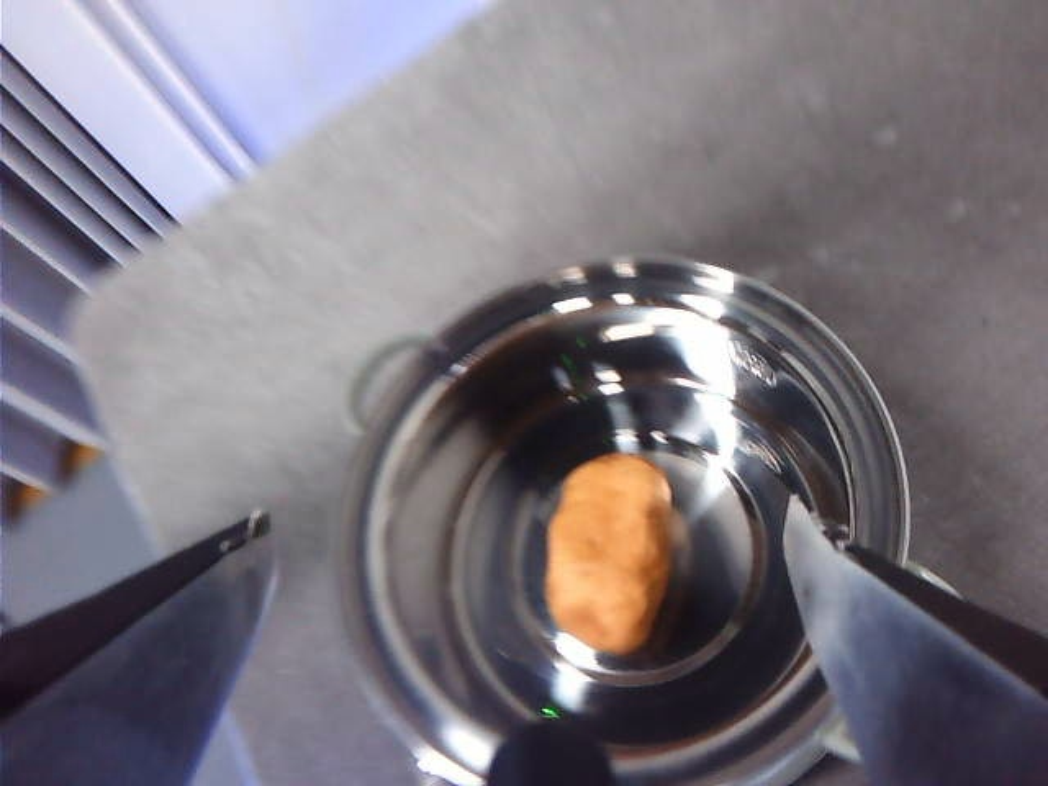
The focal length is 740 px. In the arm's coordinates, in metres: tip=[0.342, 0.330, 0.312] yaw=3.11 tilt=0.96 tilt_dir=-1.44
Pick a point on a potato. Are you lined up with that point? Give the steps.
Potato: pixel (609, 552)
Going straight down, the gripper lands at: (663, 752)
Gap right in the picture ≈ -0.010 m
Gap up in the picture ≈ 0.066 m
Picture right, in the arm's axes = (cos(yaw), sin(yaw)) = (cos(3.11), sin(3.11)) = (-1.000, 0.032)
Picture up, in the arm's axes = (-sin(yaw), cos(yaw)) = (-0.032, -1.000)
Move = gap right × picture right + gap up × picture up = -0.010 × (-1.000, 0.032) + 0.066 × (-0.032, -1.000) = (0.008, -0.066) m
New position = tip + move = (0.342, 0.330) + (0.008, -0.066) = (0.350, 0.264) m
Distance to move = √(0.008² + (-0.066)²) = 0.066 m
Lined up (within 0.02 m)? 0.066 ≥ 0.02, so no
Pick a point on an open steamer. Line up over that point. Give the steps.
Open steamer: pixel (475, 410)
Going straight down, the gripper lands at: (663, 752)
Gap right in the picture ≈ -0.077 m
Gap up in the picture ≈ 0.151 m
Picture right, in the arm's axes = (cos(yaw), sin(yaw)) = (cos(3.11), sin(3.11)) = (-1.000, 0.032)
Picture up, in the arm's axes = (-sin(yaw), cos(yaw)) = (-0.032, -1.000)
Move = gap right × picture right + gap up × picture up = -0.077 × (-1.000, 0.032) + 0.151 × (-0.032, -1.000) = (0.072, -0.153) m
New position = tip + move = (0.342, 0.330) + (0.072, -0.153) = (0.414, 0.177) m
Distance to move = √(0.072² + (-0.153)²) = 0.169 m
Lined up before the move (within 0.02 m)? 0.169 ≥ 0.02, so no
